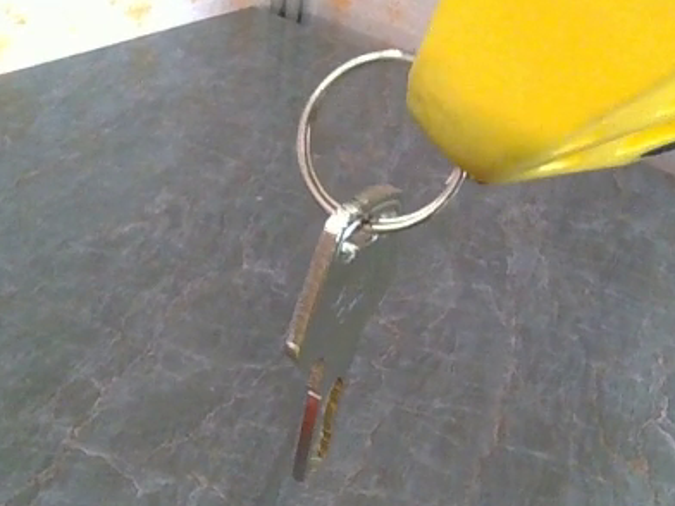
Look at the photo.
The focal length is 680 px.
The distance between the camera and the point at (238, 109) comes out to 56.3cm.
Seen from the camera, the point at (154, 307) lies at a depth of 36.6cm.
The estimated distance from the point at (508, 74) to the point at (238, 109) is 51.1cm.
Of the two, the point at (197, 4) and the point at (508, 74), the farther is the point at (197, 4).
